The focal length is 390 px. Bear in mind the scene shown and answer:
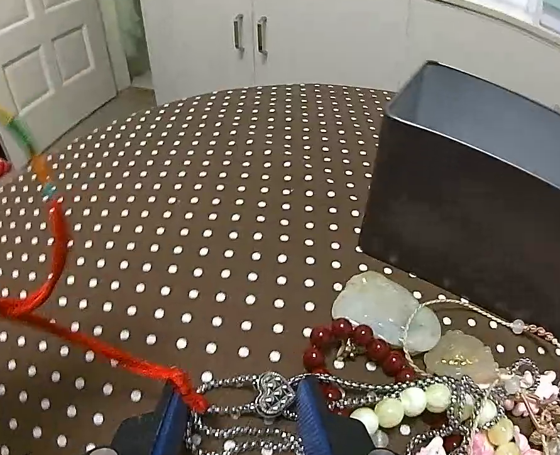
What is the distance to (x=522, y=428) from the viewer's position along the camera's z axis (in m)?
0.110

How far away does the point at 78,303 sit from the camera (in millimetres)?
145

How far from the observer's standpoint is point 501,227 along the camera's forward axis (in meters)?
0.134

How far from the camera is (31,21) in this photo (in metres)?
1.327

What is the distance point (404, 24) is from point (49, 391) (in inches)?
33.10

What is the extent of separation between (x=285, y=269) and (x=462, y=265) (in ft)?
0.252

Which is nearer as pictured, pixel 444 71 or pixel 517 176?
pixel 517 176

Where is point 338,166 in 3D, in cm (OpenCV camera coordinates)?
(3.4, -3.6, 22.1)

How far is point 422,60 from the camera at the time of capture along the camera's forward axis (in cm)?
73.4

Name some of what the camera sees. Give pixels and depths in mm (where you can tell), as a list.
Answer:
- red cord necklace (19, 308)
- table (180, 233): 178 mm
- dark rectangular box (520, 233): 130 mm

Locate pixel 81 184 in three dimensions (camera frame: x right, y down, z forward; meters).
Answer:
(-0.115, -0.029, 0.208)

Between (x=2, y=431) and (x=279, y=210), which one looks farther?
(x=279, y=210)

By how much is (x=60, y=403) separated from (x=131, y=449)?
63 mm

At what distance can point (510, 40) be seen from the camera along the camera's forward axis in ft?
1.973

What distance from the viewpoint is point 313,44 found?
2.768 feet

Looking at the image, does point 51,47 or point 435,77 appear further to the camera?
point 51,47

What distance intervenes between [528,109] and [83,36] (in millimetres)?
2100

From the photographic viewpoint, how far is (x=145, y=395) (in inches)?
4.63
